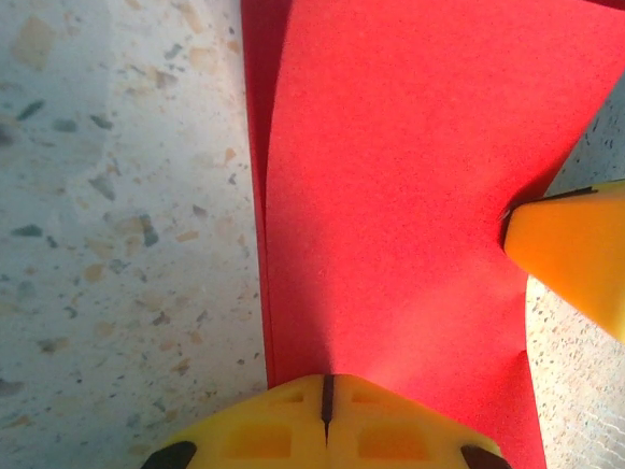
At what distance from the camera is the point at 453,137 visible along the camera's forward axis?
0.093 m

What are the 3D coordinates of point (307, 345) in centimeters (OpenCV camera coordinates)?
(-0.1, 2.3, 8.5)

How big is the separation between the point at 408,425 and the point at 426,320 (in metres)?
0.042

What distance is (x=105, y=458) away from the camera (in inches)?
2.64

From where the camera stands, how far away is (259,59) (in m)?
0.064

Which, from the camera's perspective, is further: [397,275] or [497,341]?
[497,341]

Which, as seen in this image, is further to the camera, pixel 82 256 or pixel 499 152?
pixel 499 152

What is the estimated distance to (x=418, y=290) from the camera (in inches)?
4.03

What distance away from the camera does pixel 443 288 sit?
4.26 inches

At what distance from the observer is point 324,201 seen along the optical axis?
0.078 metres

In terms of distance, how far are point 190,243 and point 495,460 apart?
2.17 inches

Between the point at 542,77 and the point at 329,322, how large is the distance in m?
0.079

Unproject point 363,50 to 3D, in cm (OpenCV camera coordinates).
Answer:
(0.9, -3.2, 7.3)

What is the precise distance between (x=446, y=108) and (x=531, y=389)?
121 millimetres

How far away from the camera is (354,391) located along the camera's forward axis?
0.265 ft

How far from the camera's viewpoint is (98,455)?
0.066 m

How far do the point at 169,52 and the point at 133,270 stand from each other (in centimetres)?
3.1

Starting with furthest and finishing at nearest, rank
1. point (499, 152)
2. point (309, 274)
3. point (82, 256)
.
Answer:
1. point (499, 152)
2. point (309, 274)
3. point (82, 256)

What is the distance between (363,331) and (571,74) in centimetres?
8.6

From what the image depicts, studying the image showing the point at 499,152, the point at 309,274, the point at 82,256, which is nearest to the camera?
the point at 82,256

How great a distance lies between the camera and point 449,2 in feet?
0.256

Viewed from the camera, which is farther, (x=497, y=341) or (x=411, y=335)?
(x=497, y=341)

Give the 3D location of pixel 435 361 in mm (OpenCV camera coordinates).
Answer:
(34, 36, 115)
